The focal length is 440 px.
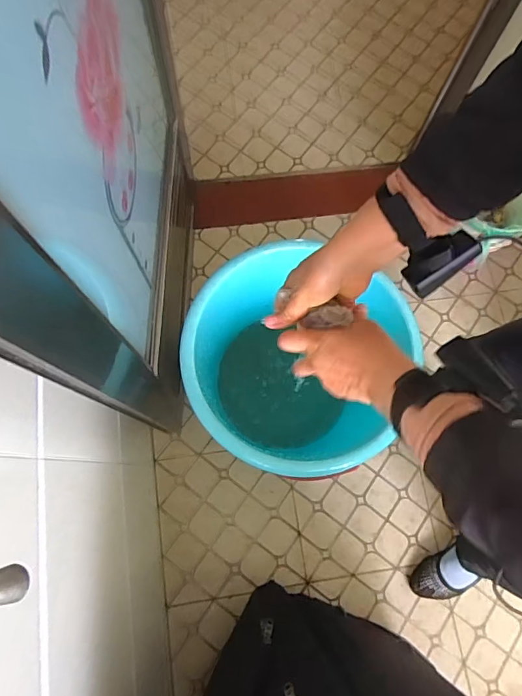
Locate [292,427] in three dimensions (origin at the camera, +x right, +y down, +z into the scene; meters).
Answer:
(0.068, 0.174, 0.969)

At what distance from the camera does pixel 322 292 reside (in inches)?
17.48

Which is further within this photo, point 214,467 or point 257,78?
point 257,78

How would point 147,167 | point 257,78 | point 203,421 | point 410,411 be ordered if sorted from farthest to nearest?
point 257,78 > point 147,167 > point 203,421 > point 410,411

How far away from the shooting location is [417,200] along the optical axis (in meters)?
0.366

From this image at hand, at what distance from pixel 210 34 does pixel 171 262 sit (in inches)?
29.05

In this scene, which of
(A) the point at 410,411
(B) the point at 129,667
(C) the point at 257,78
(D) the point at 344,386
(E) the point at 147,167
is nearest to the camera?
(A) the point at 410,411

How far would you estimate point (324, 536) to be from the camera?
38.93 inches

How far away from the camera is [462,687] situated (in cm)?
93.3

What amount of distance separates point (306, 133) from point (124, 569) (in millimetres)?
1182

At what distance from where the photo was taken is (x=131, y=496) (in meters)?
0.981

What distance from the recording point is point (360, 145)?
4.090 feet

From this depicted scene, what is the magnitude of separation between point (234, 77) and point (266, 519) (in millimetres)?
1194

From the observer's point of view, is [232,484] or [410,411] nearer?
[410,411]

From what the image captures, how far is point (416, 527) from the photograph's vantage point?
100.5 cm

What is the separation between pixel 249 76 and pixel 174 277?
2.142ft

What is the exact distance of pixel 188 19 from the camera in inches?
50.91

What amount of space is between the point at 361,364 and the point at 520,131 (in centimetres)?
21.9

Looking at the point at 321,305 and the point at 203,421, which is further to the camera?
the point at 203,421

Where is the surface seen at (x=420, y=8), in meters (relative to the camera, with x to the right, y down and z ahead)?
(0.490, -1.045, 1.361)

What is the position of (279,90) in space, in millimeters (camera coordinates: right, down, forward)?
(52, -736, 1266)

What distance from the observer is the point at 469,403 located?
1.096 ft

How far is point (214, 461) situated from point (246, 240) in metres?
0.571
